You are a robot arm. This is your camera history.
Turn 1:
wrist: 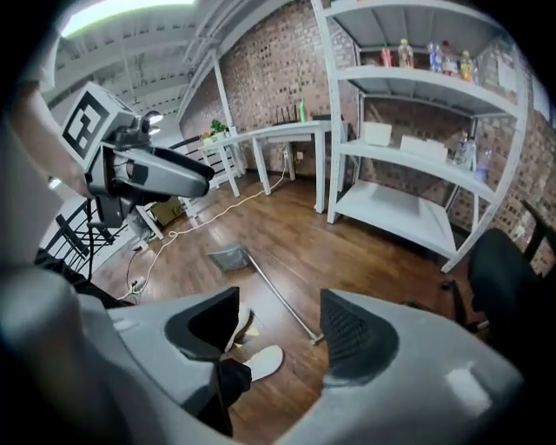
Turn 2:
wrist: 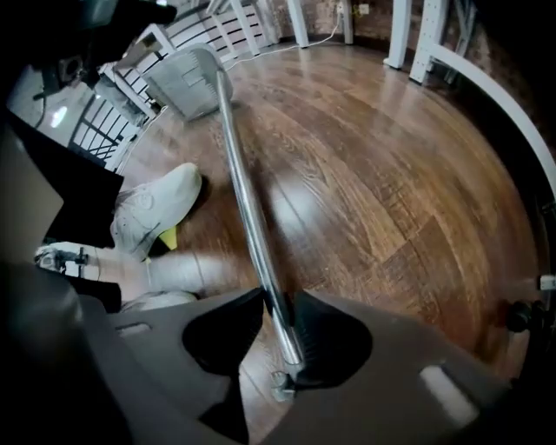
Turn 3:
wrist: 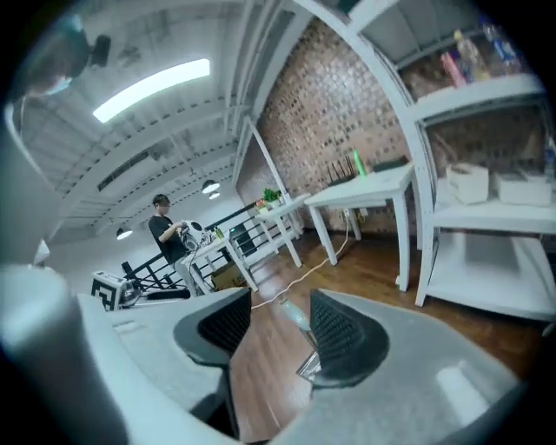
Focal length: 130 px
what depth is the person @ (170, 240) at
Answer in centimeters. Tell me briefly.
Roughly 124.7 centimeters from the viewpoint.
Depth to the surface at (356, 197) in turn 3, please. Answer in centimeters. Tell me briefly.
Estimated at 71.4 centimeters.
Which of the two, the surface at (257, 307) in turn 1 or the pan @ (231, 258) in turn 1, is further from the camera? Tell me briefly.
The pan @ (231, 258) in turn 1 is further away.
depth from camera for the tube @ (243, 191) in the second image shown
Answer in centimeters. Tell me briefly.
12.4 centimeters or so.
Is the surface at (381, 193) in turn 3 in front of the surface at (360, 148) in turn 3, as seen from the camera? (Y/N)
Y.
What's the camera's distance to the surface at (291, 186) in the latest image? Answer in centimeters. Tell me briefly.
227.4 centimeters, roughly.
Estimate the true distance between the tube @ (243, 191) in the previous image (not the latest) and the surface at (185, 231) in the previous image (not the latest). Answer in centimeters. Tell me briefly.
It's about 15.7 centimeters.
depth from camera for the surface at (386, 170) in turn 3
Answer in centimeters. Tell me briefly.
It's about 78.4 centimeters away.
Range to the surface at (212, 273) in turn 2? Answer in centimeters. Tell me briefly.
Maybe 16.7 centimeters.
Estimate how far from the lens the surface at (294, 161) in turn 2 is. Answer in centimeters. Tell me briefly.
Around 18.4 centimeters.
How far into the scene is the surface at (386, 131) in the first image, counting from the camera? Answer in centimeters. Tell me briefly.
Estimated at 49.5 centimeters.
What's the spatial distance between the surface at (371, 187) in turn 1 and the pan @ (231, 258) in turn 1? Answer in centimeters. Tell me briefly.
I get 127.1 centimeters.
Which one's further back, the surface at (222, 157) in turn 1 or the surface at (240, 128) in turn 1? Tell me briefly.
Looks like the surface at (240, 128) in turn 1.
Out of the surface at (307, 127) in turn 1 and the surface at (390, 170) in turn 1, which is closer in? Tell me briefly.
The nearer one is the surface at (307, 127) in turn 1.
